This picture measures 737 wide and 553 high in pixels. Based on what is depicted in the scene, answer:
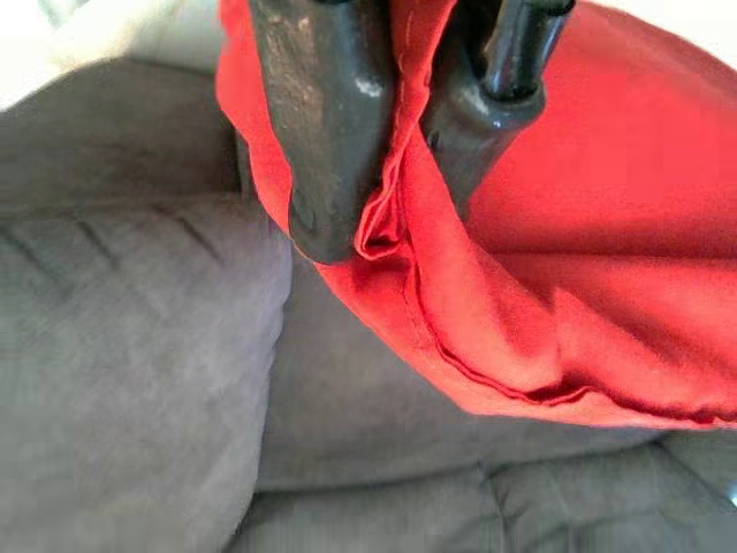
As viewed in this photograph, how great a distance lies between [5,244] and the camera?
219mm

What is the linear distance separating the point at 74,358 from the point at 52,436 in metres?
0.073

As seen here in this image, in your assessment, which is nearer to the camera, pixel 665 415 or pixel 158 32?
pixel 665 415

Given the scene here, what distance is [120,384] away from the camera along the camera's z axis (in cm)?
27.9

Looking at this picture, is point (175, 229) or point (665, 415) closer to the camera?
point (665, 415)

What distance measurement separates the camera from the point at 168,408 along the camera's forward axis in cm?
32.1

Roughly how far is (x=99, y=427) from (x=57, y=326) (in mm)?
97

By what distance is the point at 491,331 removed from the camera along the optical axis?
7.1 centimetres

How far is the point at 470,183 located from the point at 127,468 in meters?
0.379

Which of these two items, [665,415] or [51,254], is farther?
[51,254]

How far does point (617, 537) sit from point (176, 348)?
944 mm

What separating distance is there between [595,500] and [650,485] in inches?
5.72

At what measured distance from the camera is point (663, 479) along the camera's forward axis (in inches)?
37.34

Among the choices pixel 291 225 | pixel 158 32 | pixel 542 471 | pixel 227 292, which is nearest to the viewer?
pixel 291 225

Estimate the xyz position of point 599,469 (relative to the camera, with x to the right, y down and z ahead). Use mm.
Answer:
(456, 389, 909)

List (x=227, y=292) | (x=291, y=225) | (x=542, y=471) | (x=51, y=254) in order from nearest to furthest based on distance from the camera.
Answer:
(x=291, y=225) < (x=51, y=254) < (x=227, y=292) < (x=542, y=471)

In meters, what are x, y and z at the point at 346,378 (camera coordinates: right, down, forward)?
(-0.030, 0.115, 0.509)

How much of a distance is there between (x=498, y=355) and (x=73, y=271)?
0.238m

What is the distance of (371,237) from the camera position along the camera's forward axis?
70mm

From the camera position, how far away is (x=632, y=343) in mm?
92

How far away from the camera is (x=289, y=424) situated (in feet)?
1.802

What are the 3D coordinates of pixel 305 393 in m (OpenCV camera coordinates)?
(-0.075, 0.132, 0.512)

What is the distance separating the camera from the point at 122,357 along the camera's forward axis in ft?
0.877
